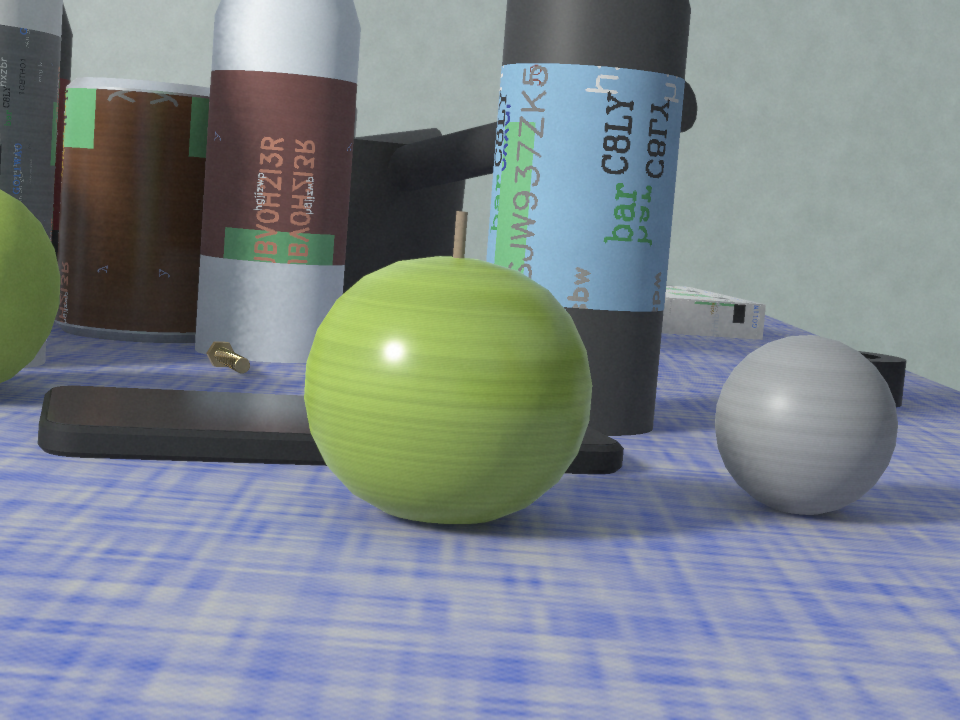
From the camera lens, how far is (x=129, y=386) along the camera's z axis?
1.679 ft

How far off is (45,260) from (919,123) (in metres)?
3.852

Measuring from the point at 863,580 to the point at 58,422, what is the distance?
197 mm

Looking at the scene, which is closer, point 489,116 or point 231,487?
point 231,487

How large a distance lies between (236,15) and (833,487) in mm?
346

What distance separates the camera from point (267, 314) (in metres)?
0.611

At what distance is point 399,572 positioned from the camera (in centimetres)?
28.8

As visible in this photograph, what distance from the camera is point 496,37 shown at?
12.864ft

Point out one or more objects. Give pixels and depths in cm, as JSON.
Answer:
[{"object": "ball", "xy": [806, 424], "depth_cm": 35.6}]

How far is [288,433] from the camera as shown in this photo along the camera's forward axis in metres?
0.390

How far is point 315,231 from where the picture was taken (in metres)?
0.614

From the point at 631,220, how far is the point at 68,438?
0.192m

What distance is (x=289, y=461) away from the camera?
390mm

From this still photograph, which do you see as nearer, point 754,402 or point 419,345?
point 419,345

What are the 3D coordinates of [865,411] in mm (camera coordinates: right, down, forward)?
(91, 12, 358)

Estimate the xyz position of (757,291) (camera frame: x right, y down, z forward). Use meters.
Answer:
(0.737, -0.182, 4.047)

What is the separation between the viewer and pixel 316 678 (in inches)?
8.75

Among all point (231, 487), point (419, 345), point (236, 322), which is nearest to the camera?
point (419, 345)
